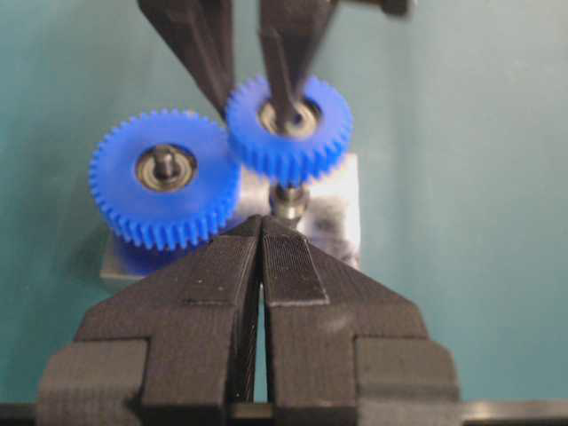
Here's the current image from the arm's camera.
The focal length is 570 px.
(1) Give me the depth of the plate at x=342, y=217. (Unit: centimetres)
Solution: 32.5cm
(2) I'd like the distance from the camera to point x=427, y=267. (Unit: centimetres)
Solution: 33.4cm
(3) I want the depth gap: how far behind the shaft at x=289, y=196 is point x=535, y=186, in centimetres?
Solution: 7.8cm
